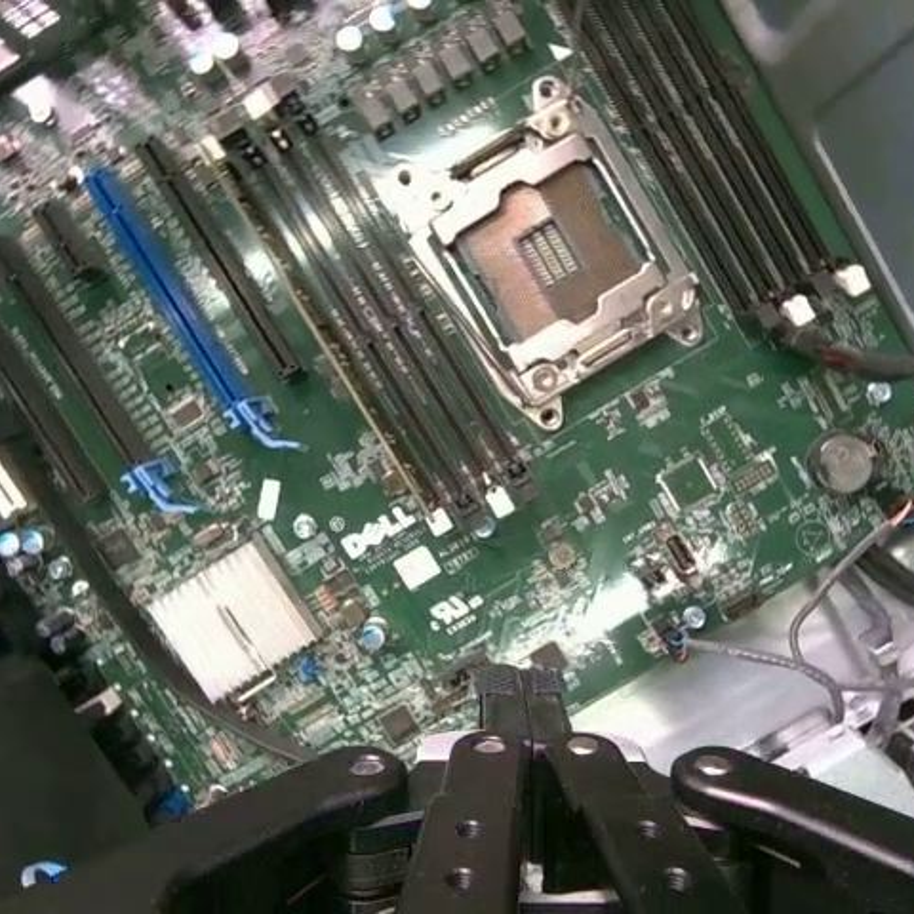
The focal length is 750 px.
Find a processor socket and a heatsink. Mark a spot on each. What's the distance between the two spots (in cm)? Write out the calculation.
Processor socket: at (547, 248), depth ~ 25.5 cm
Heatsink: at (233, 619), depth ~ 25.8 cm
Difference in the image plane ~ 16.7 cm
Depth difference = 25.8 - 25.5 = 0.3 cm
Total distance = sqrt(difference in the image plane**2 + depth difference**2) = sqrt(16.7**2 + 0.3**2) = 16.7 cm
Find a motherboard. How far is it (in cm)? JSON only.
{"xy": [326, 347], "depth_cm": 24.7}
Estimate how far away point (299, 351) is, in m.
0.260
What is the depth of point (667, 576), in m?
0.265
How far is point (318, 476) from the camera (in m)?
0.263
